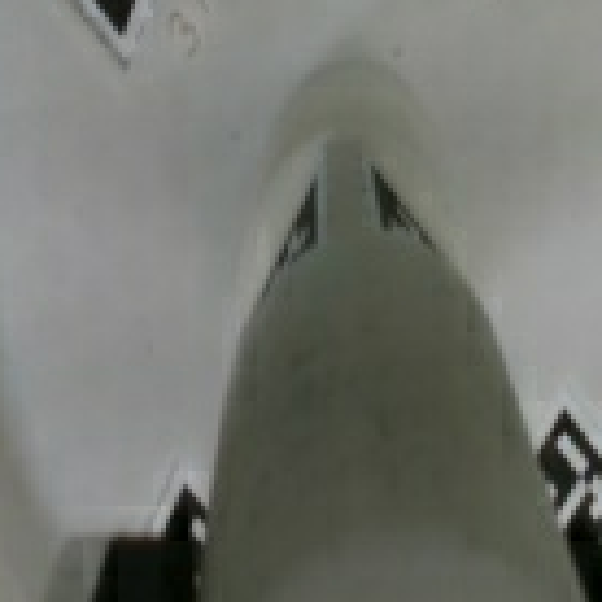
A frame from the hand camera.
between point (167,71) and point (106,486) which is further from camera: point (106,486)
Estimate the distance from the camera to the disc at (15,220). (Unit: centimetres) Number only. 15.3
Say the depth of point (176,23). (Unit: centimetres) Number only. 14.1
